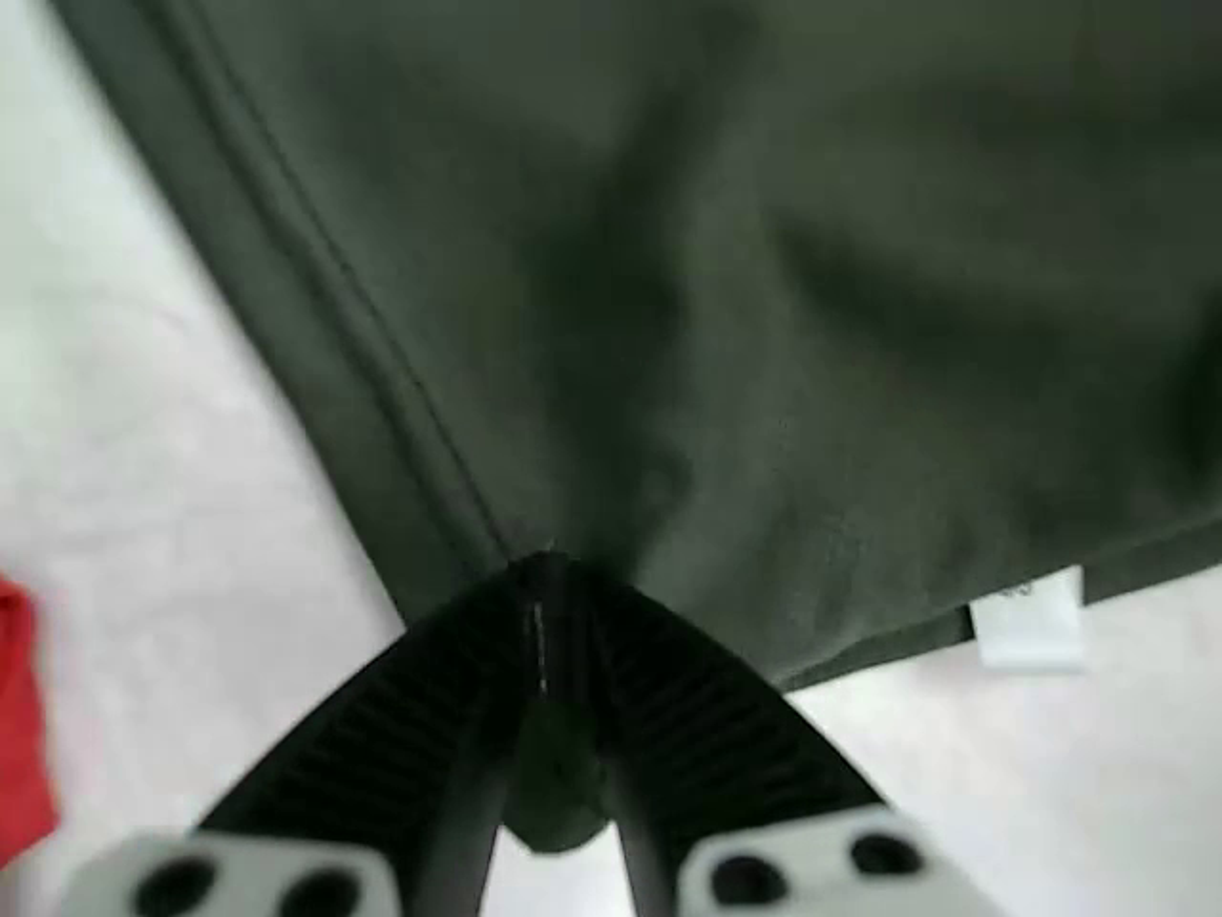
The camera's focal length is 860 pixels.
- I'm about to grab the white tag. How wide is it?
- 17 millimetres.
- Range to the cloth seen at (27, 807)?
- 151 millimetres.
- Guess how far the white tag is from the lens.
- 141 millimetres.
